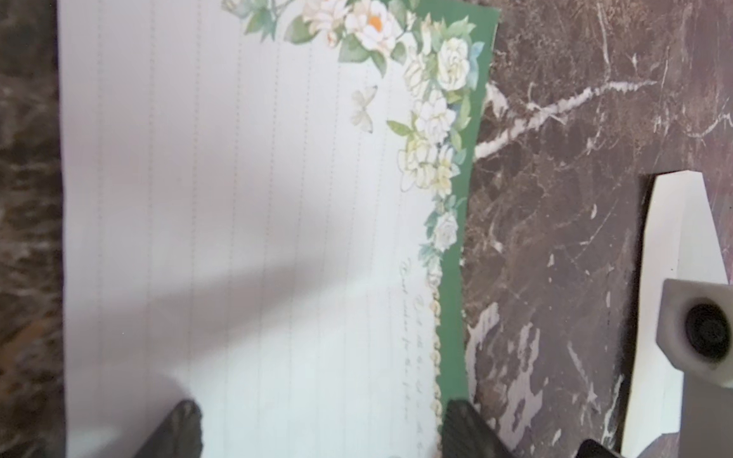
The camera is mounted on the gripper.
* **the point at (342, 56) distance to camera:** 110 mm
* **viewer distance to the point at (138, 320):** 86 mm
* **the point at (541, 321) to the point at (316, 276) depth separation:** 110 mm
* **closer: the point at (168, 277) or the point at (420, 30):** The point at (168, 277)
* **the point at (281, 314) depth (from camera):** 111 mm
